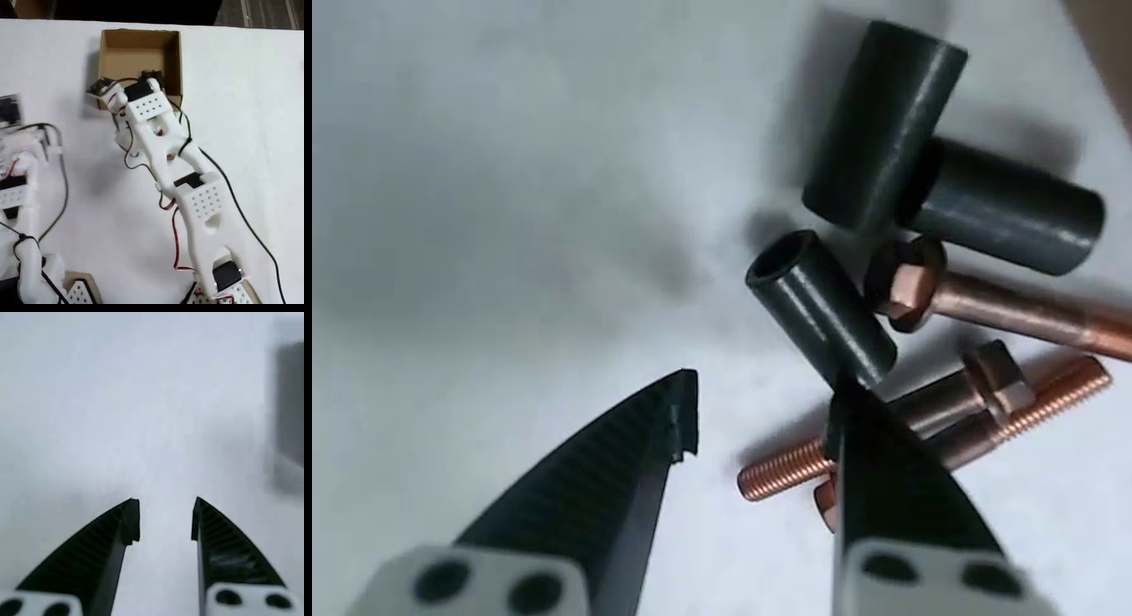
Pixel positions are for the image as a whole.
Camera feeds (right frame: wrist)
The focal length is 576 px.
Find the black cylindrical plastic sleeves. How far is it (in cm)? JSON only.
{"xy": [821, 308], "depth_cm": 12.0}
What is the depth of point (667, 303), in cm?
13.3
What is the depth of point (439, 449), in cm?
15.6
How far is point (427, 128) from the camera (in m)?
0.118
